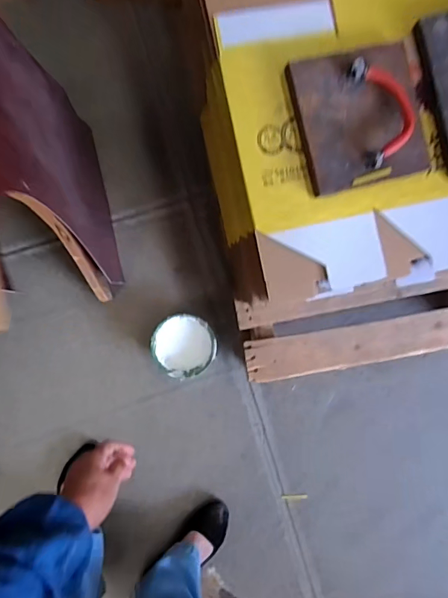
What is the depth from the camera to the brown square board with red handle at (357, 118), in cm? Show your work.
Edges: (343, 52), (372, 183)
Physical size parallel to the image plane: about 19.7 cm
Size in pixels = sqrt((372 - 343)^2 + (183 - 52)^2) = 134 px
Focal length: about 430 px
Depth = focal length * physical size / size in pixels = 430 * 19.7 / 134 = 63.2 cm
